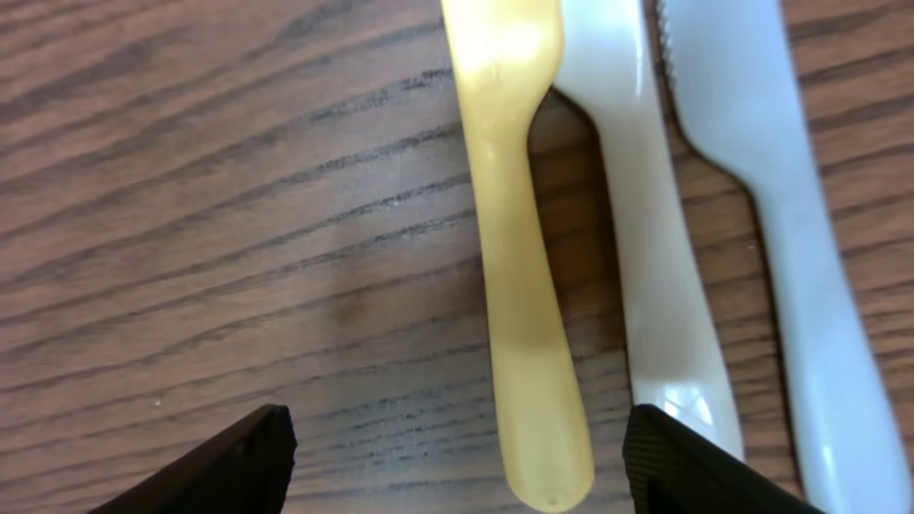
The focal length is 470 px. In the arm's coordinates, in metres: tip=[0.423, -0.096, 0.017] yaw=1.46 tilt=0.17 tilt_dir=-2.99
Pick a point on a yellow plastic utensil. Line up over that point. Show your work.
Yellow plastic utensil: at (521, 287)
Where the gripper would land: (456, 369)
Offset right in the image ≈ 0.015 m
Offset up in the image ≈ 0.023 m
Image right, in the arm's axes = (cos(yaw), sin(yaw)) = (cos(1.46), sin(1.46)) = (0.111, 0.994)
Image up, in the arm's axes = (-sin(yaw), cos(yaw)) = (-0.994, 0.111)
Move = offset right * image right + offset up * image up = 0.015 * (0.111, 0.994) + 0.023 * (-0.994, 0.111) = (-0.021, 0.017) m
Target = tip + move = (0.423, -0.096) + (-0.021, 0.017) = (0.402, -0.079) m
Distance to move = sqrt((-0.021)^2 + 0.017^2) = 0.027 m
Lined up before the move (within 0.02 m)? 0.027 >= 0.02, so no
